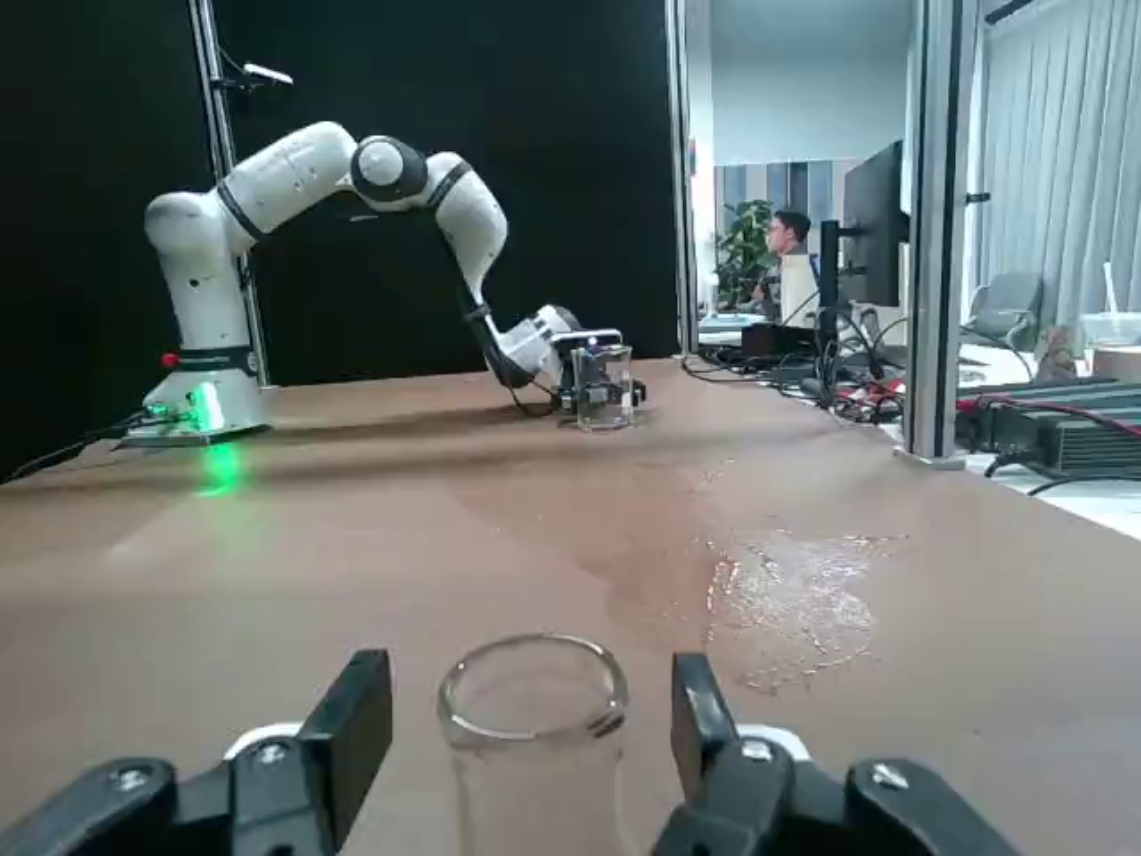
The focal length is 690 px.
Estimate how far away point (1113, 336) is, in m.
1.067
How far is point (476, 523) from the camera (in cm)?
66.0
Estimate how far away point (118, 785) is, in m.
0.095
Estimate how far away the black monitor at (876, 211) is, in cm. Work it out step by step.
Actual size ~ 31.6 cm
Edges: (874, 303), (878, 154)
Size in the image = sqrt((878 - 874)**2 + (303 - 154)**2) = 149 px
Depth = focal length * actual size / size in the image = 690 * 31.6 / 149 = 146.3 cm
